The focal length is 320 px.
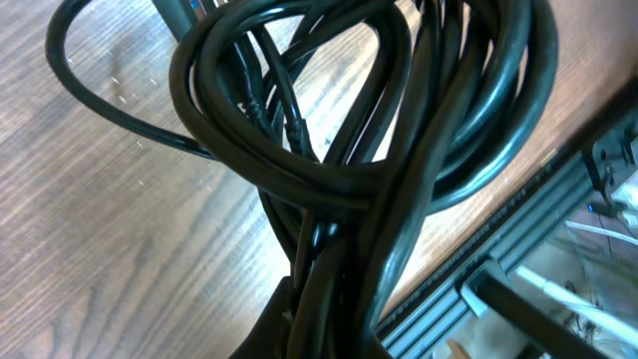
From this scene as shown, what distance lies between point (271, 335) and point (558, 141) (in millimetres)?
352

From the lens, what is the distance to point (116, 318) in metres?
0.224

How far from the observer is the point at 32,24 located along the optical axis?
16.5 centimetres

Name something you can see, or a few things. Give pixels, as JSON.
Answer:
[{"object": "cables", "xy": [339, 189]}]

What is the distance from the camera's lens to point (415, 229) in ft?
0.214

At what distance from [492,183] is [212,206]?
0.247 metres

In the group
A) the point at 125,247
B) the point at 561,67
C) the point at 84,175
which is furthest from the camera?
the point at 561,67

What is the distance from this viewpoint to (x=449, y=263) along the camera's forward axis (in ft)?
0.993

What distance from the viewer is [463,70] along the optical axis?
7.0 cm

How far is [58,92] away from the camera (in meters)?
0.176

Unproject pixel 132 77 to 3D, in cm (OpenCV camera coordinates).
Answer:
(-10.8, -5.9, 18.5)

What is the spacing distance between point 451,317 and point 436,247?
73 millimetres

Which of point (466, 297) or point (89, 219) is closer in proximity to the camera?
point (89, 219)

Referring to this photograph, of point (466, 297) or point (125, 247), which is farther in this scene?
point (466, 297)

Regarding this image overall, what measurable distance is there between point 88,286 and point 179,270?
0.057 metres

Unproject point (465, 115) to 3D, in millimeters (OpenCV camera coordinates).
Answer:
(31, -14, 69)

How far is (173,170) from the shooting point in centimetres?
20.8

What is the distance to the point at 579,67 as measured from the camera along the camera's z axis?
29.2cm
